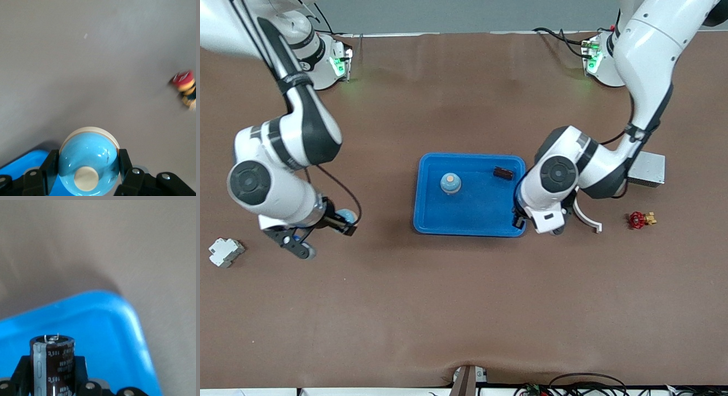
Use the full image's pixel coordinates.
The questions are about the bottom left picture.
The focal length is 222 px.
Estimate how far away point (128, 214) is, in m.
0.193
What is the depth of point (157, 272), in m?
0.203
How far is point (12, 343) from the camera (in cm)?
23.5
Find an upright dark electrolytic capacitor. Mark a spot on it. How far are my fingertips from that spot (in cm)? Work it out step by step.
Where the fingertips would meet: pixel (52, 376), depth ≈ 16.4 cm
Upright dark electrolytic capacitor: pixel (52, 376), depth ≈ 13.0 cm
Ahead = object depth - fingertip depth = 13.0 - 16.4 = -3.4 cm
Right of the fingertips ≈ 0.2 cm
Down from the fingertips ≈ -1.3 cm
Straight-line distance = √(ahead² + right² + down²) = √((-3.4)² + 0.2² + (-1.3)²) = 3.6 cm
